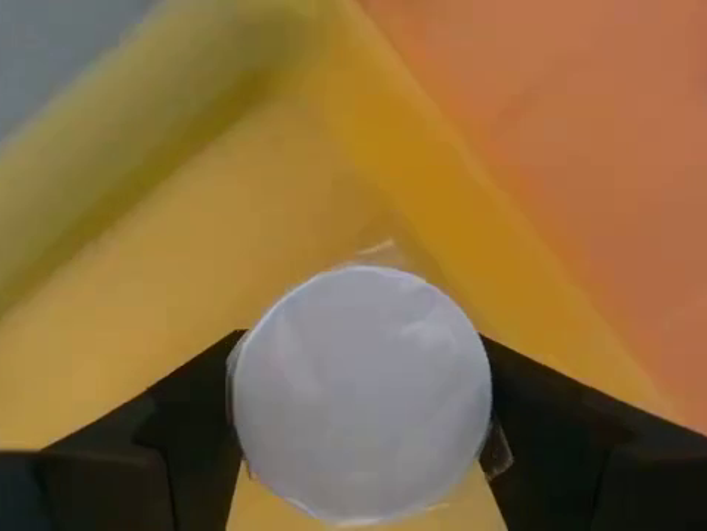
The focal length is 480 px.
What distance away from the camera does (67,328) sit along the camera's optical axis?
156 mm

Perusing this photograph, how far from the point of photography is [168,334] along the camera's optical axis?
16.0cm

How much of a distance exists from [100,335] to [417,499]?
125mm

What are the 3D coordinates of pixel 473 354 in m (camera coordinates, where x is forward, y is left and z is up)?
(0.084, -0.020, -0.015)

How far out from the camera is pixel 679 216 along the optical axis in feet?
0.579

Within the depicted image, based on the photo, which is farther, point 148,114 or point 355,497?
point 148,114

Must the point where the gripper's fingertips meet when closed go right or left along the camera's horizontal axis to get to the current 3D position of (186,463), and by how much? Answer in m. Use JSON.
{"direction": "left", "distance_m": 0.023}

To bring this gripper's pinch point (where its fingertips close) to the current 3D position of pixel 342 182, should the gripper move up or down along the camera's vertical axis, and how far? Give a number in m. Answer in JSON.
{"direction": "up", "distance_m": 0.048}

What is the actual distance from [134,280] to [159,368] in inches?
1.24

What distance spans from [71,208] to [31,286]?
0.101 feet

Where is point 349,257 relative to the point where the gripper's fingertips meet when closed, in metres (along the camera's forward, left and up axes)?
(0.055, 0.002, 0.023)

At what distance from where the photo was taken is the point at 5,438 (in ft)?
0.514

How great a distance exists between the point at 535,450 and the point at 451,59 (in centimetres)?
13.2

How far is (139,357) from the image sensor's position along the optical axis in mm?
160

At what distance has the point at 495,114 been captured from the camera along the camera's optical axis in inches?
6.57

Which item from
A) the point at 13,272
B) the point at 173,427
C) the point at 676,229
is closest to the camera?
the point at 173,427

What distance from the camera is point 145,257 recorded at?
15.7 centimetres

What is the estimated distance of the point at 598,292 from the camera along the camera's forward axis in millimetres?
175

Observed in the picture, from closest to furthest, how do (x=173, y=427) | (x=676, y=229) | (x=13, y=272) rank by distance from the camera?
(x=173, y=427), (x=13, y=272), (x=676, y=229)

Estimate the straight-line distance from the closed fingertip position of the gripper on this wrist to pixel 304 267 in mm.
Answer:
59

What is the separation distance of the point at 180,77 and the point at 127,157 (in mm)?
31

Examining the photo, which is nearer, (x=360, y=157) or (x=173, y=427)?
(x=173, y=427)

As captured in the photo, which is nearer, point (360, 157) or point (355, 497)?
point (355, 497)

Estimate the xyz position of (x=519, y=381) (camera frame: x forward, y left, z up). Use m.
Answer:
(0.081, -0.027, -0.019)

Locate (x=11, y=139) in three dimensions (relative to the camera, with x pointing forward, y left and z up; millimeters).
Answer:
(152, 117, 43)

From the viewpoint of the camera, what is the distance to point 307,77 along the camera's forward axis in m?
0.158

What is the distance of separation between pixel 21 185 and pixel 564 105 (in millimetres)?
188
